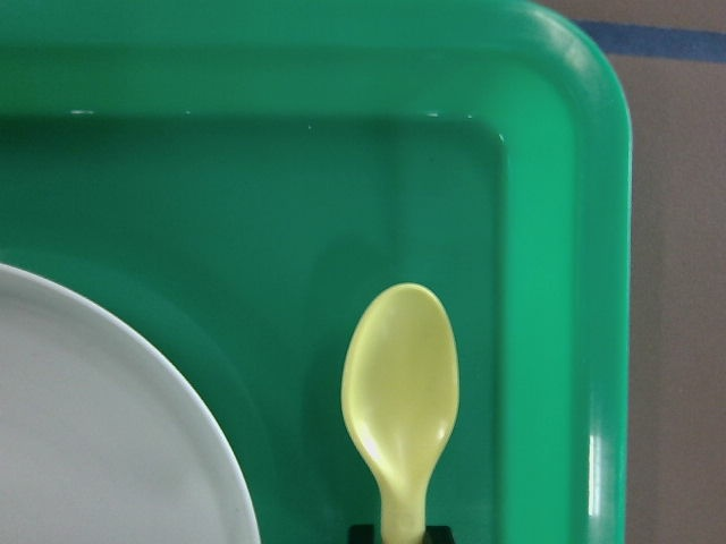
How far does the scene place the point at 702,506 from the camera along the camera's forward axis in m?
0.177

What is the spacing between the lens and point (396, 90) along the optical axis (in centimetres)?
14.9

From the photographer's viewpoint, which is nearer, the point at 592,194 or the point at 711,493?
the point at 592,194

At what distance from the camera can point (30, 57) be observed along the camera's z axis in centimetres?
13.1

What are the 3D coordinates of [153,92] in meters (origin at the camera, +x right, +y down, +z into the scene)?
(-0.059, -0.051, 0.147)

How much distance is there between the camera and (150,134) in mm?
158

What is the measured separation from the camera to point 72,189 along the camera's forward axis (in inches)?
6.18

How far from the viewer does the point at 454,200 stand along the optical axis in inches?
6.43

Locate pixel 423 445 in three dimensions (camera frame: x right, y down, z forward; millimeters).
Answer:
(16, 47, 145)

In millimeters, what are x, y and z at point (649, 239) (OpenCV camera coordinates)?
(93, -12, 172)

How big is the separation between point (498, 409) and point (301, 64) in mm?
117

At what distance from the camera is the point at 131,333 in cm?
13.9

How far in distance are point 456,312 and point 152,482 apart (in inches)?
4.10

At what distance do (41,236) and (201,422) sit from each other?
0.244ft

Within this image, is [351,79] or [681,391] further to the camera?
[681,391]

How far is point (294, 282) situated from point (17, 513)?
0.105 meters

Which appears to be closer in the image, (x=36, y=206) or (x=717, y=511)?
(x=36, y=206)

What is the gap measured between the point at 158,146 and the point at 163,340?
58mm

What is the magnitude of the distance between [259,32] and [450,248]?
81 mm

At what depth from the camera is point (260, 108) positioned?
6.11 inches

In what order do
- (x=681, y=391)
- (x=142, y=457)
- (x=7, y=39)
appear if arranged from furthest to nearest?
(x=681, y=391), (x=142, y=457), (x=7, y=39)

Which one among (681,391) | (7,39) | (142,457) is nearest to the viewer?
(7,39)

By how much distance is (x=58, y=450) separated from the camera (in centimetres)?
15.3
